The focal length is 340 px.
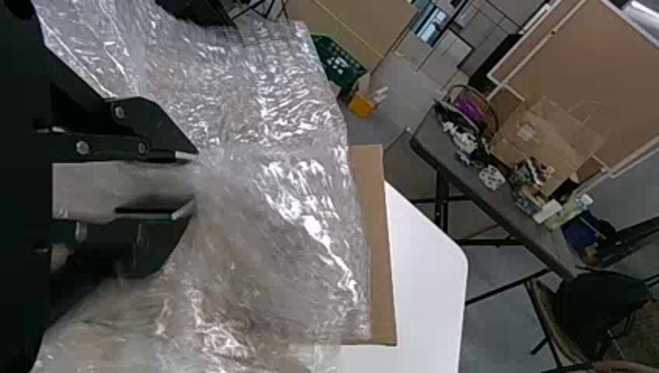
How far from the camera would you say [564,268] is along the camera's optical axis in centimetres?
117.4

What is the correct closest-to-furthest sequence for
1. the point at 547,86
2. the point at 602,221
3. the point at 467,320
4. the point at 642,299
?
the point at 642,299 → the point at 467,320 → the point at 547,86 → the point at 602,221

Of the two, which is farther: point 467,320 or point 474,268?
point 474,268

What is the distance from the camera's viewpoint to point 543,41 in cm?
270.0

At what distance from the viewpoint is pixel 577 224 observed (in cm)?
406.0

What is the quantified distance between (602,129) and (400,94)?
5.620 feet

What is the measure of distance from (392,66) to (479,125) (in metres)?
0.97

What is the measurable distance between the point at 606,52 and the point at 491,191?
2.24 meters

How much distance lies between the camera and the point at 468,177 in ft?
4.07

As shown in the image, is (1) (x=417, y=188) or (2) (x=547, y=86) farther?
(2) (x=547, y=86)

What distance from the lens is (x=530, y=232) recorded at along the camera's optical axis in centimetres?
122.6

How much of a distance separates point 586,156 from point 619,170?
187.2 centimetres

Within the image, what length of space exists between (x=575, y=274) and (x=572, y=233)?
3564mm

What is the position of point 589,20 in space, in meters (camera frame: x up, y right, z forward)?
(1.248, 1.938, 2.544)

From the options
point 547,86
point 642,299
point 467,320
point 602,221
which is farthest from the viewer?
point 602,221

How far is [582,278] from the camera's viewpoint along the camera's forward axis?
159.9cm

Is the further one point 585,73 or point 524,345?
point 585,73

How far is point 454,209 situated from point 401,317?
170.4cm

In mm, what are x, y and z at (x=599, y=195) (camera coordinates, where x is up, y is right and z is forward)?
(-134, 3515, 4448)

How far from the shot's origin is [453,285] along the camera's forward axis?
0.59 m

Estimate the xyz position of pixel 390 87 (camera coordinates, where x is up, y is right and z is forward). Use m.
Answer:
(0.934, 0.539, 3.241)

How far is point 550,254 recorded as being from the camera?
3.876 ft

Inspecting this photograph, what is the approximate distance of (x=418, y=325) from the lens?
1.562 ft
